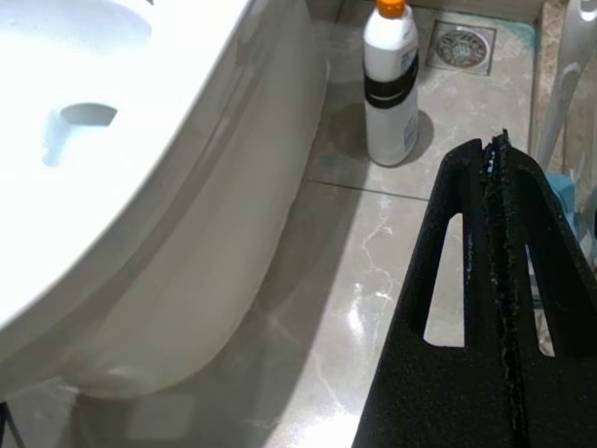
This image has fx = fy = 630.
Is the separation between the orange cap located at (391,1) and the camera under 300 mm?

no

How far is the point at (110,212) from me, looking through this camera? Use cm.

About 37.9 cm from the camera.

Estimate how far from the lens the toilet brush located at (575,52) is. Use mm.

Depth: 406 mm.

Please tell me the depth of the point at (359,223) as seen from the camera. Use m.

I'd estimate 0.775 m.

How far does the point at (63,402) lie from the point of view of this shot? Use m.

The point at (63,402) sits about 0.755 m away.

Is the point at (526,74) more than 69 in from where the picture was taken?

no

